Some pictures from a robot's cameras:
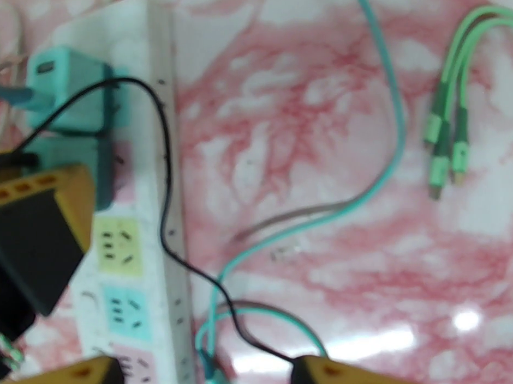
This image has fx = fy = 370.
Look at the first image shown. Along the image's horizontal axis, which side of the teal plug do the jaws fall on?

right

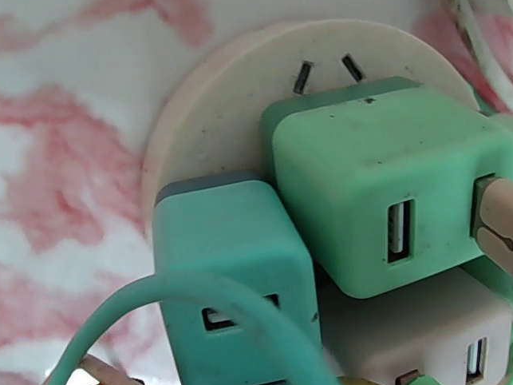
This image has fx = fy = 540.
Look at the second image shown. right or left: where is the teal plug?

right

